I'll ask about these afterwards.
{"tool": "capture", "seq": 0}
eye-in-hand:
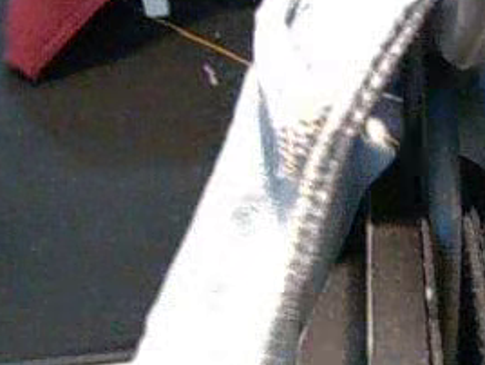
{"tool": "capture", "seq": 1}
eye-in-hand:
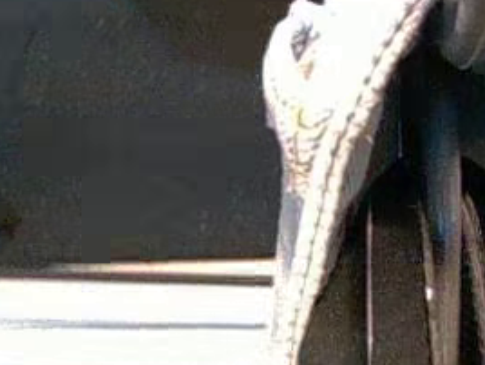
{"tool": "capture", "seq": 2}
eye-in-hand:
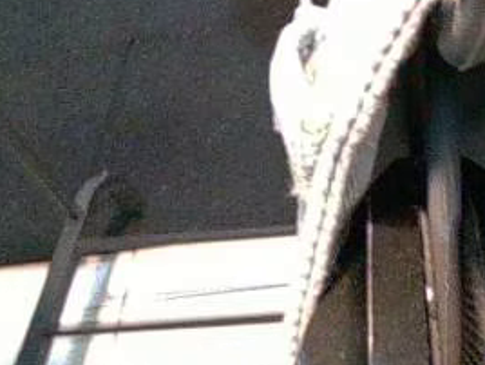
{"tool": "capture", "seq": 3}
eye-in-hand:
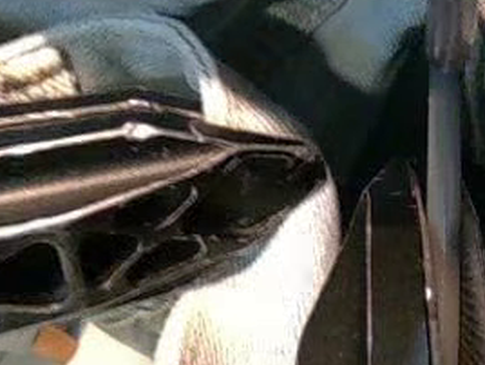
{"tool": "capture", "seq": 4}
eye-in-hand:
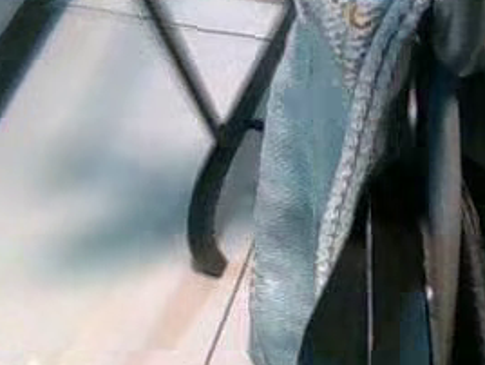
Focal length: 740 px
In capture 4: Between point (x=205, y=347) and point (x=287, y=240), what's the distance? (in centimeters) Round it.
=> 78
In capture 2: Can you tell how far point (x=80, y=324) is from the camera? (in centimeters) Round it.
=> 105
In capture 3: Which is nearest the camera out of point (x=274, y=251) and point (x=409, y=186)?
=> point (x=409, y=186)
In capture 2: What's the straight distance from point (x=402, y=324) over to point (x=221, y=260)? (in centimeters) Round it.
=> 97
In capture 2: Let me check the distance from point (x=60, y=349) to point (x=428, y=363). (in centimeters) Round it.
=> 102
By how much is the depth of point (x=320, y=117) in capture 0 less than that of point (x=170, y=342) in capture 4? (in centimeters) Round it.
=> 83
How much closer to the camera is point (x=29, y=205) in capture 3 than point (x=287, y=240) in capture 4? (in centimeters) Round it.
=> 5
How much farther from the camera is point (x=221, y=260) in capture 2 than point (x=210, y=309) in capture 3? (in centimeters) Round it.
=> 93
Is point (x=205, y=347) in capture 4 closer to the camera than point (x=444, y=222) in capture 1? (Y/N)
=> N
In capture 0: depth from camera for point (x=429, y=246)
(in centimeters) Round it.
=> 8
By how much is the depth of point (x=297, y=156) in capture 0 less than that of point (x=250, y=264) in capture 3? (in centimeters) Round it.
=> 3
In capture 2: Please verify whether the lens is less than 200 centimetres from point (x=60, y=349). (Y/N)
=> Y
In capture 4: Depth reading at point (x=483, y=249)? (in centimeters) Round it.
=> 8
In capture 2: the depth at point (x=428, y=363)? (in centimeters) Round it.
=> 7
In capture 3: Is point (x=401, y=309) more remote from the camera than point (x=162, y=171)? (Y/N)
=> N
